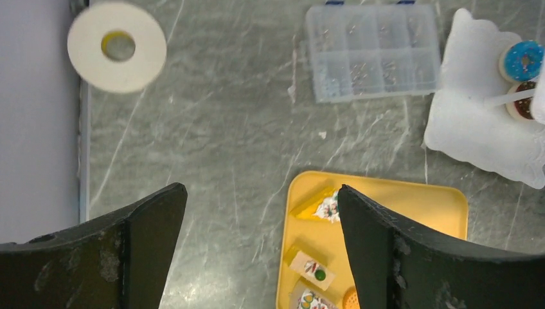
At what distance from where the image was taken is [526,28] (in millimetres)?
502

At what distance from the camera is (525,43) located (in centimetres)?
46.6

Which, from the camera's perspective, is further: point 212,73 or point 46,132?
point 212,73

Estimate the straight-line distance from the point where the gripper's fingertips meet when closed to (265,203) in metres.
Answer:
0.258

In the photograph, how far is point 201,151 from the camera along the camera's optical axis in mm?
389

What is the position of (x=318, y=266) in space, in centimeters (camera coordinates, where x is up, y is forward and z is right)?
(-14.8, 37.1, 6.3)

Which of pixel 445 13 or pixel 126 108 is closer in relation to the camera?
pixel 126 108

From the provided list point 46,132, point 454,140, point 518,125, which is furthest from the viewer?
point 518,125

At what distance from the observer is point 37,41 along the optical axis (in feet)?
0.992

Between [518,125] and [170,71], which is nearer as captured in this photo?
[170,71]

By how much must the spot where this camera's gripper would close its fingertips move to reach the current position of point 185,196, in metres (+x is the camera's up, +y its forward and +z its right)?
(-0.005, 0.003, -0.041)

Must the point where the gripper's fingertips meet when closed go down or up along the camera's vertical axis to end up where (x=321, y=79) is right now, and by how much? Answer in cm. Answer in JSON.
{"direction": "up", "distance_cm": 12.5}

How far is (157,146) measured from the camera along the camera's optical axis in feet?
1.240

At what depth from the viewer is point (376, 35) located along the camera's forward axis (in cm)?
40.7

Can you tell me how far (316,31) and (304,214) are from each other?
0.256m

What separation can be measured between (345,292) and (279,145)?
0.242 meters

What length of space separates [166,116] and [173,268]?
0.208 metres

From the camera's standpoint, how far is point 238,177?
0.397 meters

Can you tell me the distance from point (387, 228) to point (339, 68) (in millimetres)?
346

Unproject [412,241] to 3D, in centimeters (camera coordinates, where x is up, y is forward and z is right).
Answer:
(-2.3, 7.4, 3.8)

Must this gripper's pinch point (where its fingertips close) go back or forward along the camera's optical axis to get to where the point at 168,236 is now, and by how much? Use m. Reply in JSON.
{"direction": "back", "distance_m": 0.024}

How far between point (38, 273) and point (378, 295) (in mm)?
94

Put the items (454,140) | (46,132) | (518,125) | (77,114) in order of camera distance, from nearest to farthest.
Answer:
(46,132), (77,114), (454,140), (518,125)

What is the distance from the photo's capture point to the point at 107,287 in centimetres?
7.9

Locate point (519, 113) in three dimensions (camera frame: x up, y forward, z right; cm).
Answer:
(7.3, 47.3, 42.7)

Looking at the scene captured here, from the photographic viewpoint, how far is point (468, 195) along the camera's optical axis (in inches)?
18.49

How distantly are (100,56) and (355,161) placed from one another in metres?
0.389
